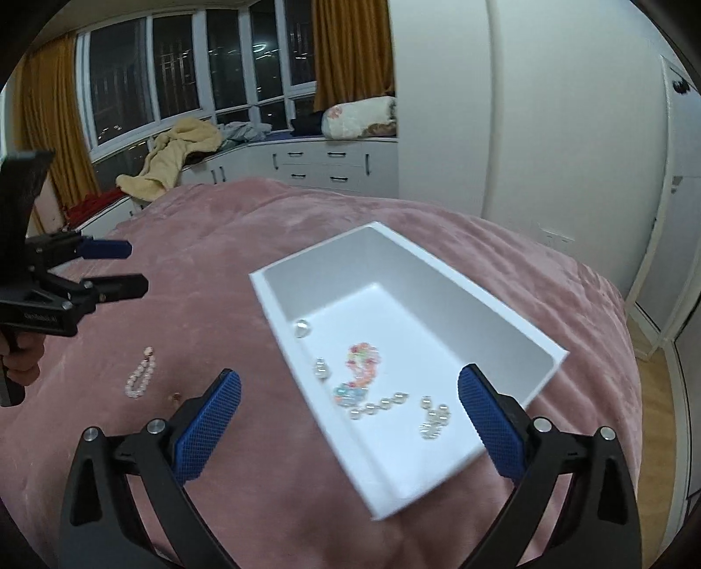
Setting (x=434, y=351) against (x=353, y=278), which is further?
(x=353, y=278)

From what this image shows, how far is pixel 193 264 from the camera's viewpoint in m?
0.485

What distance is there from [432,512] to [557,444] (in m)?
0.185

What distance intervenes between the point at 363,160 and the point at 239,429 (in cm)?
154.2

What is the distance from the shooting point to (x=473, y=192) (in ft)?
3.110

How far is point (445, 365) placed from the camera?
28.6cm

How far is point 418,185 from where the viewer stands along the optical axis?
1.068m

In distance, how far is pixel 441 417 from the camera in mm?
240

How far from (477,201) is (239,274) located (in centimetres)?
93.4

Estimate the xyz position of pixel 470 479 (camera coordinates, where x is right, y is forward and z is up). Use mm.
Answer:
(108, 179, -170)

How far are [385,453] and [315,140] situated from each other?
5.783ft

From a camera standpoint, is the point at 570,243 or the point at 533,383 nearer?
the point at 533,383

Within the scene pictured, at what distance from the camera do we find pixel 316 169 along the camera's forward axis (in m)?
1.682

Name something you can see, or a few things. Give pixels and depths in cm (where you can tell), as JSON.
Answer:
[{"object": "white box", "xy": [504, 323], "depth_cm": 20.2}, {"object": "colourful bead bracelet", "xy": [360, 365]}, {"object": "tiny earring", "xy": [176, 397], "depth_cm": 27.6}, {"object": "yellow towel", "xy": [176, 152], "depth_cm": 147.6}, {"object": "pink bedspread", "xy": [219, 244], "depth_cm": 53.2}, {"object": "pearl bracelet", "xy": [140, 377]}]

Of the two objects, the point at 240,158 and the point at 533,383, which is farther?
the point at 240,158

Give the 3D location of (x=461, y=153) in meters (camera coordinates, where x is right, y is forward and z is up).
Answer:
(0.429, 0.880, 0.529)

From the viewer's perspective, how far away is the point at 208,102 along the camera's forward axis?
6.142 ft

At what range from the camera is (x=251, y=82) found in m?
2.087
